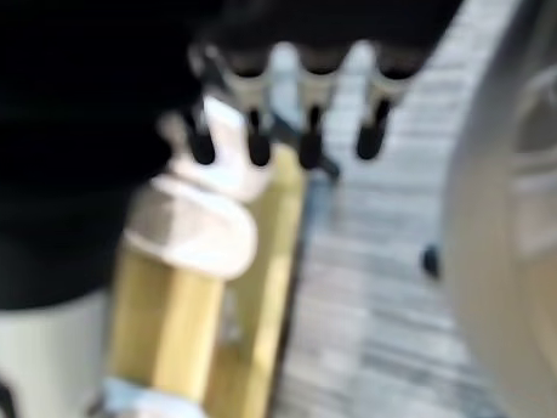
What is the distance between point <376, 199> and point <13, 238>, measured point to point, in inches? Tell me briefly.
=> Going straight from point <376, 199> to point <13, 238> covers 25.6 inches.
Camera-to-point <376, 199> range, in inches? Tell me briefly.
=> Relative to the camera, point <376, 199> sits at a depth of 27.6 inches.
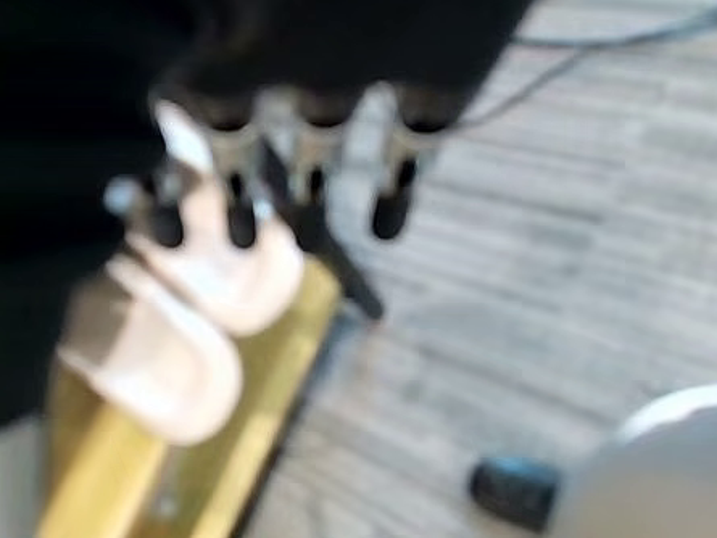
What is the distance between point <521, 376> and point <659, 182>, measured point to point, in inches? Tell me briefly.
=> Going straight from point <521, 376> to point <659, 182> covers 11.0 inches.
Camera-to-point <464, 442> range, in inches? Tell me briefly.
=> Relative to the camera, point <464, 442> sits at a depth of 23.6 inches.
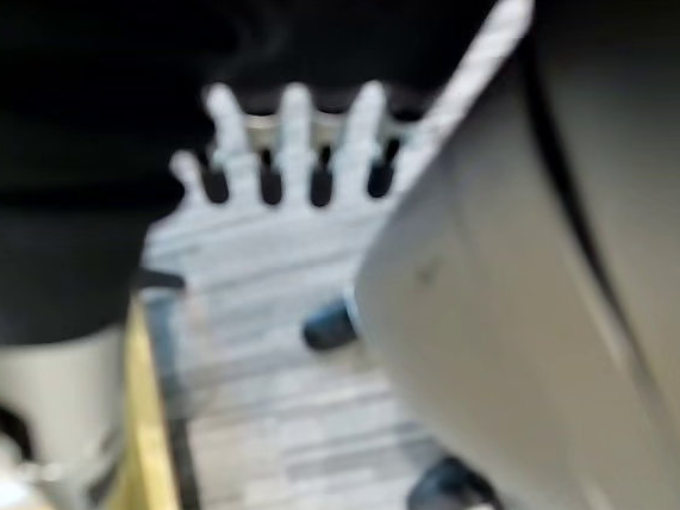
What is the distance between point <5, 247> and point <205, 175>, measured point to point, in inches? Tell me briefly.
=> Going straight from point <5, 247> to point <205, 175> covers 2.9 inches.
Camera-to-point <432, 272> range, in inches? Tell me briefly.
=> Relative to the camera, point <432, 272> sits at a depth of 4.9 inches.
